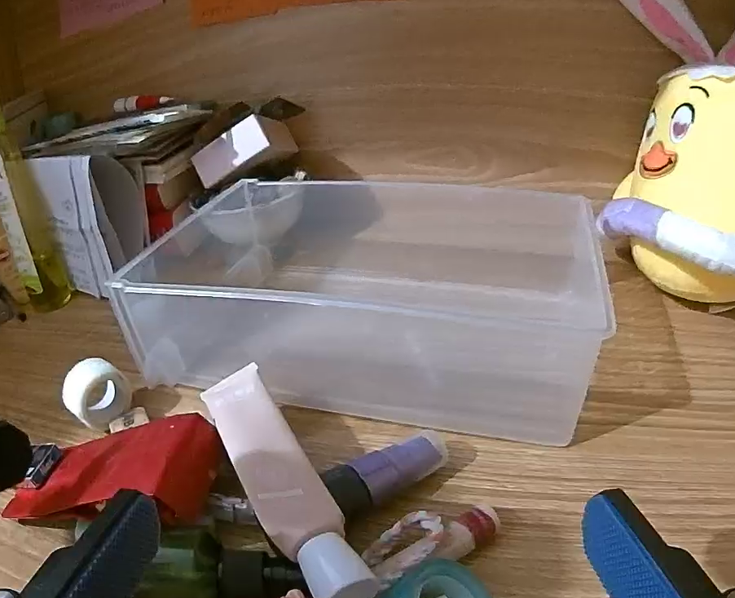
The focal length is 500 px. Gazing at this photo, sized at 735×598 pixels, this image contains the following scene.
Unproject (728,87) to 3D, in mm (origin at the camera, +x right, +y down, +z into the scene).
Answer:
(236, -148, 249)

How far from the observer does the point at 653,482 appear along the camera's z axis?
0.202 m

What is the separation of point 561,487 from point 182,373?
21.9 cm

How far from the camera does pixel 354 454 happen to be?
0.240 m

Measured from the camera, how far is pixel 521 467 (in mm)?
222

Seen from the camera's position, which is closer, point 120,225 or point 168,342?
point 168,342

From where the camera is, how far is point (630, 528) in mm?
83

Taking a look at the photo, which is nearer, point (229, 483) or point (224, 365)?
point (229, 483)

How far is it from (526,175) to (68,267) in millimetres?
432

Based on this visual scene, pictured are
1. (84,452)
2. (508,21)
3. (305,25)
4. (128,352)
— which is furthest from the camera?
(305,25)

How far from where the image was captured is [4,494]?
0.723 feet

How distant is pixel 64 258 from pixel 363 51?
0.330m

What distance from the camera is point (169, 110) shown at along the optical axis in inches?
16.51

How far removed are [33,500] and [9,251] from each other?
0.960 feet

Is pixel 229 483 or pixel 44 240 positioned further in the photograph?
pixel 44 240

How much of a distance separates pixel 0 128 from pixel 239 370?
12.50 inches

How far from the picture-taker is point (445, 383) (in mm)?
228

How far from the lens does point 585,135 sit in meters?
0.402

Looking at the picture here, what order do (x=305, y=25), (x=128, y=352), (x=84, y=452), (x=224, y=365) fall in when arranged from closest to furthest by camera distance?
(x=84, y=452)
(x=224, y=365)
(x=128, y=352)
(x=305, y=25)

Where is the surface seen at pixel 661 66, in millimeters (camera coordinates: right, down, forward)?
(250, -208, 348)

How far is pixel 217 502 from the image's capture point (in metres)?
0.202

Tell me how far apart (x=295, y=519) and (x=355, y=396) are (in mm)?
94

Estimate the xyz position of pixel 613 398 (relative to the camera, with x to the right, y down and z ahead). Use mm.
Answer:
(137, 53, 253)
